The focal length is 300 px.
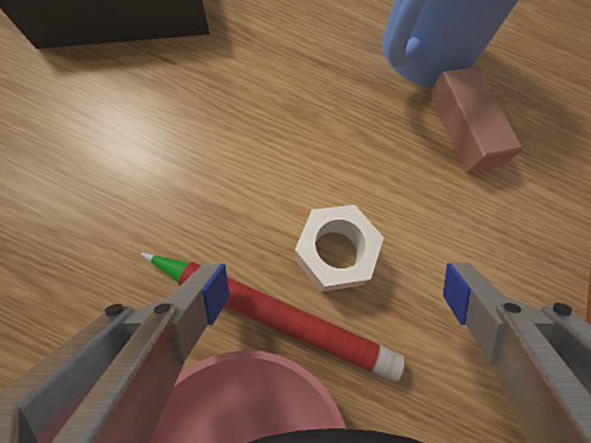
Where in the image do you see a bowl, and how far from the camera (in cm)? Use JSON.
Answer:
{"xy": [235, 409], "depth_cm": 13.6}

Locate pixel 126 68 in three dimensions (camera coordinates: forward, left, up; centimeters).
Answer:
(20.4, 10.3, 9.5)

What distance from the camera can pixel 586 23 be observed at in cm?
24.0

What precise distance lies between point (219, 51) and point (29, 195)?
13.7 cm

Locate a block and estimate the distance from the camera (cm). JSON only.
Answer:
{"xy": [474, 120], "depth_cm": 17.3}

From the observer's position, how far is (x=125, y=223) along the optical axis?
6.65 inches

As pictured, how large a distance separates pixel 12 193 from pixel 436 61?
0.252m

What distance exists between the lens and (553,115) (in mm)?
203

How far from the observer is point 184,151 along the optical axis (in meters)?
0.185

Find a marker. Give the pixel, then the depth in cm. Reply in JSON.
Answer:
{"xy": [297, 322], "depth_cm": 14.0}

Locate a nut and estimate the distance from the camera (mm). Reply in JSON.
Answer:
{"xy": [348, 227], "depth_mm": 157}

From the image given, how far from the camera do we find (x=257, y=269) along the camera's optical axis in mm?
161

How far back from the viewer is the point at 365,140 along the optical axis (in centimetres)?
19.1

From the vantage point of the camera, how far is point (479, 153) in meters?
0.168

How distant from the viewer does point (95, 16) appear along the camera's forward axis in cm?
19.4

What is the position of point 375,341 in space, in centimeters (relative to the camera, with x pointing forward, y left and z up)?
(14.9, -4.1, -6.1)

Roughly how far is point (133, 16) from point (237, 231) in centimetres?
14.8
